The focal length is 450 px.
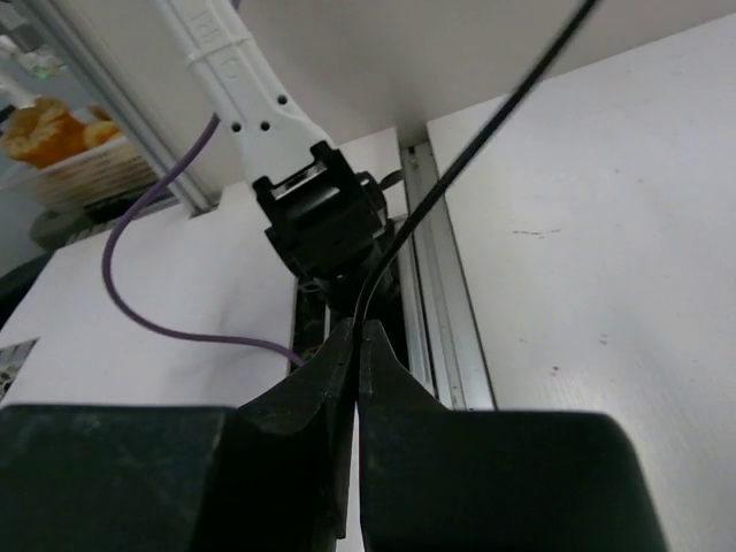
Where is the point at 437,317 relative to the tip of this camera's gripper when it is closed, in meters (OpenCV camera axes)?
(0.057, 0.020, 0.240)

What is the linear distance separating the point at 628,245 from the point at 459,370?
0.562ft

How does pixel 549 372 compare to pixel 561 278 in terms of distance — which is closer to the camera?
pixel 549 372

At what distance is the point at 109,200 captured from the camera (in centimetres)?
82.4

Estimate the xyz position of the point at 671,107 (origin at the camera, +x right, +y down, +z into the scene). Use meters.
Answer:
(0.298, -0.168, 0.454)

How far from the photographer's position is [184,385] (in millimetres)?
432

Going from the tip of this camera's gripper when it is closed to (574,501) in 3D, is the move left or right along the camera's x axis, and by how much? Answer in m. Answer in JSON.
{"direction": "right", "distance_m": 0.019}

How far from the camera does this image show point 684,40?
52.4 centimetres

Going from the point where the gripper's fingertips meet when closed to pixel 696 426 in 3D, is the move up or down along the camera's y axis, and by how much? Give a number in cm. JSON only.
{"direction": "down", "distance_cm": 7.0}

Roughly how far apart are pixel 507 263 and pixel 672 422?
0.17m

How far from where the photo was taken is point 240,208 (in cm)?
62.3

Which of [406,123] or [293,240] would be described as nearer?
[293,240]

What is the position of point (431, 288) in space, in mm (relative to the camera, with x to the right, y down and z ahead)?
(49, 14, 415)

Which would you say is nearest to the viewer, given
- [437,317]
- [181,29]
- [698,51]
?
[181,29]

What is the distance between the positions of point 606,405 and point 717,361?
73 mm

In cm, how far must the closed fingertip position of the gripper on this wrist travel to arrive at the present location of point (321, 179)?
18.1

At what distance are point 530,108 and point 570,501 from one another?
58.1cm

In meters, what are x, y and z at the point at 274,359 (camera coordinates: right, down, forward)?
(-0.095, 0.079, 0.414)

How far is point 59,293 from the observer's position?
2.130ft

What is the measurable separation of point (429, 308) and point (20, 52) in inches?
44.60

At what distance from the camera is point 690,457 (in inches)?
9.90

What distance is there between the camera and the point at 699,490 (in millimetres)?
240

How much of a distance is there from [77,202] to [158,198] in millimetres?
196

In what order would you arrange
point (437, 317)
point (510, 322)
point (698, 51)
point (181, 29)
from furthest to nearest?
point (698, 51) > point (437, 317) > point (510, 322) > point (181, 29)

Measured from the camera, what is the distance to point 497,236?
1.381 feet

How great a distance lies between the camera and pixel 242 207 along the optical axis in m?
0.62

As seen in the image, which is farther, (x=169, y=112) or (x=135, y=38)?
(x=169, y=112)
